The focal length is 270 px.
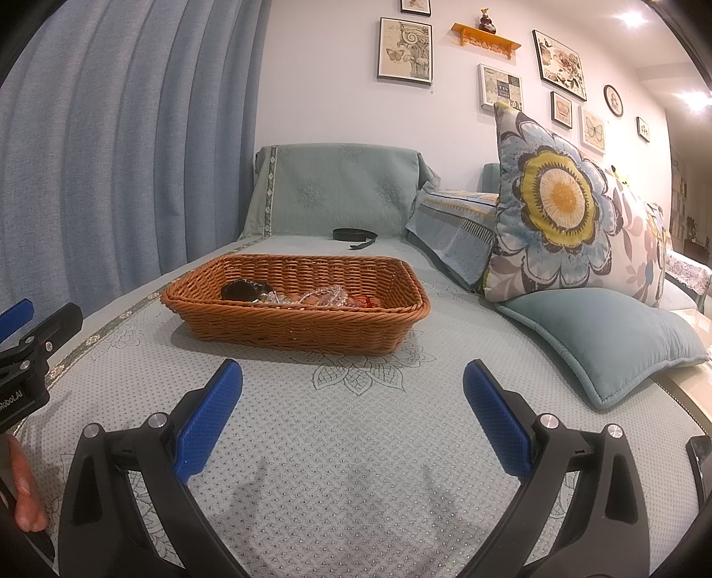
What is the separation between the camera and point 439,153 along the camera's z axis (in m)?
1.28

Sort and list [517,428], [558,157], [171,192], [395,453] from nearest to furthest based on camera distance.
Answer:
[517,428], [395,453], [558,157], [171,192]

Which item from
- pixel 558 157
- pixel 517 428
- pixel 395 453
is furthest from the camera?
pixel 558 157

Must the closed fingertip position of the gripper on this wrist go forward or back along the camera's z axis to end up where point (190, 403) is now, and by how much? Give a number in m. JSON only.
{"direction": "back", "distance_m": 0.057}

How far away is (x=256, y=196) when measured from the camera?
1165 mm

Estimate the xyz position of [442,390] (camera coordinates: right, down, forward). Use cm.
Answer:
(8.1, 9.3, 23.0)

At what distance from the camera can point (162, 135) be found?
22.66 inches

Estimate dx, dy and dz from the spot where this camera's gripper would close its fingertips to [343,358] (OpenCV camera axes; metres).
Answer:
(-0.012, 0.035, 0.146)

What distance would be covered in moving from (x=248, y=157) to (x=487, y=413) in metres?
1.46

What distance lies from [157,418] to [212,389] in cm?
2.5

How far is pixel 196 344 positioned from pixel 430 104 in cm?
151.2

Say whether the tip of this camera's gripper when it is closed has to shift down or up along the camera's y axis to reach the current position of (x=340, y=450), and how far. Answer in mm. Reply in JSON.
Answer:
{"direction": "down", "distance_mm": 74}

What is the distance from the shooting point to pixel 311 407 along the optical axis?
0.665ft

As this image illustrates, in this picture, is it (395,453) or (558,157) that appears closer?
(395,453)

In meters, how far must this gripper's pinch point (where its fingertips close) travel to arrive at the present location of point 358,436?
0.09

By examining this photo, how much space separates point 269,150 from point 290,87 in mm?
415

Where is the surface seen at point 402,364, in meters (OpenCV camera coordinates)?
(0.049, 0.077, 0.269)

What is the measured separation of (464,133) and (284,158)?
37.87 inches

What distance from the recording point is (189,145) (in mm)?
705

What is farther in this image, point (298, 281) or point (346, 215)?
point (346, 215)

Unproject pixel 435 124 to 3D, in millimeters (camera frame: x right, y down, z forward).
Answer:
(433, -875, 1226)

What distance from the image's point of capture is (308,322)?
247mm

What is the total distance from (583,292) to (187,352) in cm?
55.4

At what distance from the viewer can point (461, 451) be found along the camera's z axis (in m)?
0.16

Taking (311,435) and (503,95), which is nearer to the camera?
(311,435)

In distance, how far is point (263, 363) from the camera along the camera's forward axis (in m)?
0.26

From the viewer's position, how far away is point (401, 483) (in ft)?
0.46
